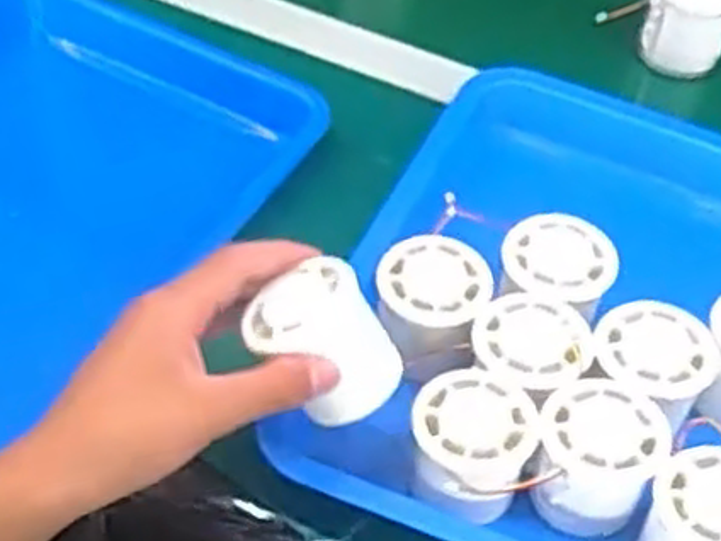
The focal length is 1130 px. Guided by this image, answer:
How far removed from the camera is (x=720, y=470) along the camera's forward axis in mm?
507

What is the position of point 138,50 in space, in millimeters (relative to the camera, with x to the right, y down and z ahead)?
(-142, -140, 726)

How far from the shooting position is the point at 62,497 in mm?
454

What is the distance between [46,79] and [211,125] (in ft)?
0.357

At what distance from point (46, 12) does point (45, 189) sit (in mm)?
119

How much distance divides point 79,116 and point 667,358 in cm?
38.7

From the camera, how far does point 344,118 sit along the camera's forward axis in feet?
2.443

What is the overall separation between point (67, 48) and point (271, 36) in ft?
0.474

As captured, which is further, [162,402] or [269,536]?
[269,536]

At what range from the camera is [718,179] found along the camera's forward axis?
0.708 m

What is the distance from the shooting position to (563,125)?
722 mm

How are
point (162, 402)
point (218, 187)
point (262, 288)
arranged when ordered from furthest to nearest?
point (218, 187), point (262, 288), point (162, 402)

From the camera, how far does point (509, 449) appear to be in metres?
0.513

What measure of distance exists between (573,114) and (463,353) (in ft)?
0.729

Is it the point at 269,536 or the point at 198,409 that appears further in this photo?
the point at 269,536

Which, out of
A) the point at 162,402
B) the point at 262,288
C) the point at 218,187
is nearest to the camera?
the point at 162,402

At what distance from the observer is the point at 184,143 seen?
2.350ft

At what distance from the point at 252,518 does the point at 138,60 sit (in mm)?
325

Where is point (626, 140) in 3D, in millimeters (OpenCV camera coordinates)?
(161, -78, 719)

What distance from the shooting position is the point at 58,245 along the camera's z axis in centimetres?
70.7

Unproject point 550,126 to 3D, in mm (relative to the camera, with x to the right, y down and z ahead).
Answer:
(116, -87, 721)

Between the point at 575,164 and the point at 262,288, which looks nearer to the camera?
the point at 262,288

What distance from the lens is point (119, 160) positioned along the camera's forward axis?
27.96 inches
